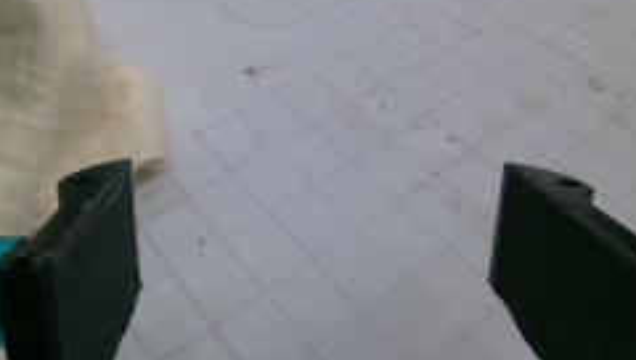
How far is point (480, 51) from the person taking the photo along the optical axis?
26.7 centimetres

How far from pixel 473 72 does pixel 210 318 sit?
0.16m

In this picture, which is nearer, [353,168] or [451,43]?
[353,168]

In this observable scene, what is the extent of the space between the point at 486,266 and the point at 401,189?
0.129 ft

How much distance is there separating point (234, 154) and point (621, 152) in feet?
0.48

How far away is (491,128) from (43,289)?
0.652 ft

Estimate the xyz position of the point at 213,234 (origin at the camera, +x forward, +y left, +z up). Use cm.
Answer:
(19.4, 3.6, -1.8)

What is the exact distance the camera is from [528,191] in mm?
100

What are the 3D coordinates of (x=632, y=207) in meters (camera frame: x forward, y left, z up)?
(0.213, -0.109, -0.010)

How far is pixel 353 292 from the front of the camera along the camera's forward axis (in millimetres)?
184

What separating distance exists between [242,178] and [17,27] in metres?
0.09

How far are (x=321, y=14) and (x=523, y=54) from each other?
0.307 feet

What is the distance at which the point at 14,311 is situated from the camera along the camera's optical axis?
6.7cm

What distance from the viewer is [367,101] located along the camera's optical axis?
241 mm

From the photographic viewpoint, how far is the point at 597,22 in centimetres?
28.6

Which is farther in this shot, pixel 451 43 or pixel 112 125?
pixel 451 43

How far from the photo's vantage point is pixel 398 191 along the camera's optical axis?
21.1cm

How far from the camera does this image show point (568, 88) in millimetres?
253

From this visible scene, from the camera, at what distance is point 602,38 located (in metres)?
0.28

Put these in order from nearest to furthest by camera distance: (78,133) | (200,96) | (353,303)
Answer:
(353,303) < (78,133) < (200,96)

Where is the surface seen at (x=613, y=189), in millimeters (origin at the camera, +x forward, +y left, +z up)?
(218, -106, -3)

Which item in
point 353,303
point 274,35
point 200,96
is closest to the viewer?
point 353,303

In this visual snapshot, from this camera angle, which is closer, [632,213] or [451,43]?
[632,213]
